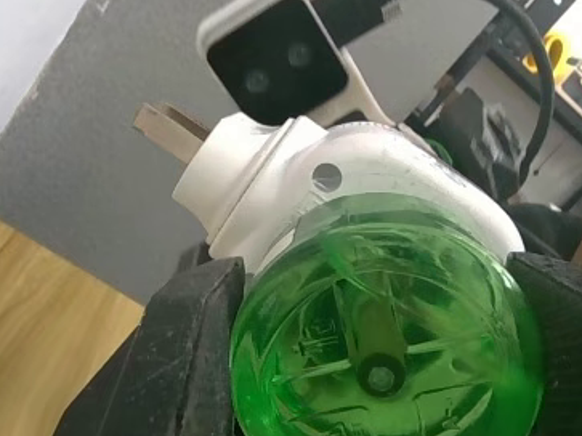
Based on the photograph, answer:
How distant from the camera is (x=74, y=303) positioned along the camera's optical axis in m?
0.51

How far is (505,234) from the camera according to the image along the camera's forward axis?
12.9 cm

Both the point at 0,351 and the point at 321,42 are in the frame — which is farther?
the point at 0,351

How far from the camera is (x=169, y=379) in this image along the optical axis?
0.07m

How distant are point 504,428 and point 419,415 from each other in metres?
0.01

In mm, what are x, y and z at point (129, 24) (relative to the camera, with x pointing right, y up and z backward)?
(-161, 195, -652)

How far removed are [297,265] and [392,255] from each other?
14 millimetres

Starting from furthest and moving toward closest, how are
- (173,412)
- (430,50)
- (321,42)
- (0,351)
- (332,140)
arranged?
(430,50)
(0,351)
(321,42)
(332,140)
(173,412)

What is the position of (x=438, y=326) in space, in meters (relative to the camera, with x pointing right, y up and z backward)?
(0.021, -0.015, -0.089)

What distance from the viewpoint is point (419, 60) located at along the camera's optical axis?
67.2 cm

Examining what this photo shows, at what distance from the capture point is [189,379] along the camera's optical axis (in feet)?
0.22

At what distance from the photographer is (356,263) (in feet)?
0.30

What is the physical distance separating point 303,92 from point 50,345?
321 mm

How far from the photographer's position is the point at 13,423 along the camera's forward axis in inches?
15.04

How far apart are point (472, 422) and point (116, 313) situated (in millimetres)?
482

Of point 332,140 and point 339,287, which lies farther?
point 332,140

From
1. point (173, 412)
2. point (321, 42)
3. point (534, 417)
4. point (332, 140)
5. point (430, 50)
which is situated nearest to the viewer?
point (173, 412)

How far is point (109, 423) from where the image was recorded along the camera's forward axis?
63 mm

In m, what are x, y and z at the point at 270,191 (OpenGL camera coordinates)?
(-0.004, 0.006, -0.143)

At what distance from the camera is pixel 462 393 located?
8.9 centimetres

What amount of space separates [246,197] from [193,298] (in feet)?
0.22

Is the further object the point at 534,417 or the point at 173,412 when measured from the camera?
the point at 534,417

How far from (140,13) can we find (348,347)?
619mm
